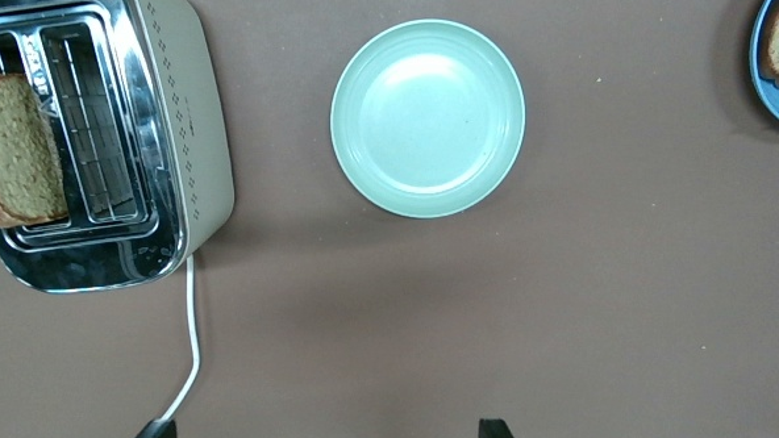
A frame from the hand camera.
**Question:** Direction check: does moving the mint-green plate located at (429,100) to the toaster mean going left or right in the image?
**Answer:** left

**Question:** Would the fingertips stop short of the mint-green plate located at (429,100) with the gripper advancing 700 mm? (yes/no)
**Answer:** No

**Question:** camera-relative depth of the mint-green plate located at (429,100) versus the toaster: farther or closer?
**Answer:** farther

